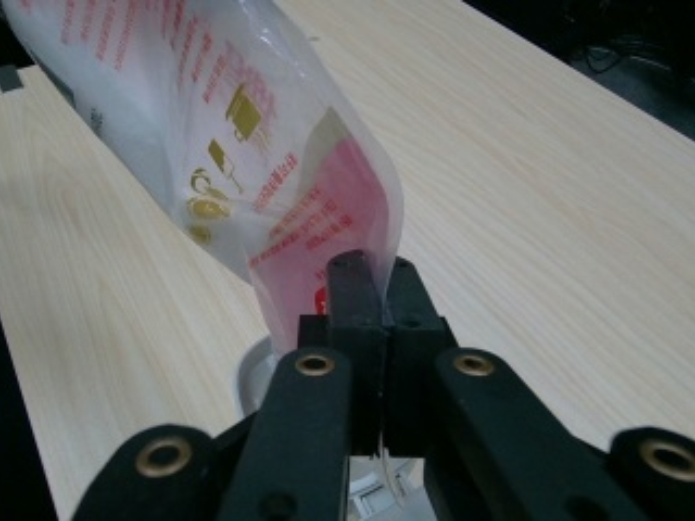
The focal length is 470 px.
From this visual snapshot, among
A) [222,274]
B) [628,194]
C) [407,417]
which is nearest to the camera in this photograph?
[407,417]

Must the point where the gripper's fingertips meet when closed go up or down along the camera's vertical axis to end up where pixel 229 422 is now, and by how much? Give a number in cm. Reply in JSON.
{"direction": "down", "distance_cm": 9.2}

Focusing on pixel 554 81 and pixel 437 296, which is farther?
pixel 554 81

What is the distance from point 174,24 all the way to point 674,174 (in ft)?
1.54

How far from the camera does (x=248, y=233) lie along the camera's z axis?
0.15m

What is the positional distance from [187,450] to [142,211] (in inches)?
14.05

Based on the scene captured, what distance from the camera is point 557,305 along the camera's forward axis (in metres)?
0.35

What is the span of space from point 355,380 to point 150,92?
4.33 inches

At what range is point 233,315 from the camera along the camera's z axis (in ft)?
1.07

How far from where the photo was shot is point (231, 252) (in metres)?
0.16

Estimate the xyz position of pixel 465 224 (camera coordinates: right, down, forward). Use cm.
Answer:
(9.5, -2.9, 38.8)

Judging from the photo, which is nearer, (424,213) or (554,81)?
(424,213)

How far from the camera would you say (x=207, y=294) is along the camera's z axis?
33.4 centimetres

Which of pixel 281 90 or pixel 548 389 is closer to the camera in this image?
pixel 281 90

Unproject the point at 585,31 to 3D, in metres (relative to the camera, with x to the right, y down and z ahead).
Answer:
(0.809, -0.782, 1.639)

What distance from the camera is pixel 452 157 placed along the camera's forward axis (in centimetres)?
43.5

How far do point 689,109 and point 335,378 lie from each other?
1933 mm

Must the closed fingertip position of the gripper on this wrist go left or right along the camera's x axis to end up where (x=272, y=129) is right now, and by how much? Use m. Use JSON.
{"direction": "left", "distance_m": 0.021}

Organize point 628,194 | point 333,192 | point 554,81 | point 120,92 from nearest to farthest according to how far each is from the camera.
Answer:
point 333,192
point 120,92
point 628,194
point 554,81

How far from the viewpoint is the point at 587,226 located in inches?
15.54

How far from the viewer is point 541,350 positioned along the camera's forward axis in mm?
325

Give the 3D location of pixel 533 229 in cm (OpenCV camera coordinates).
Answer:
(15.0, -2.5, 38.9)

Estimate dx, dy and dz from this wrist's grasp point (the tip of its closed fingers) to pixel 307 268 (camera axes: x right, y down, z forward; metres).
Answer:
(-0.015, -0.004, 0.025)

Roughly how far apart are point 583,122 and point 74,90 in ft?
1.52

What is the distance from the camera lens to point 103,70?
14.1cm

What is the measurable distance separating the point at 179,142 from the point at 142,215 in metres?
0.25

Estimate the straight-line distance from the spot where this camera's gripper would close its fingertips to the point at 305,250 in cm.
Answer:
2.9
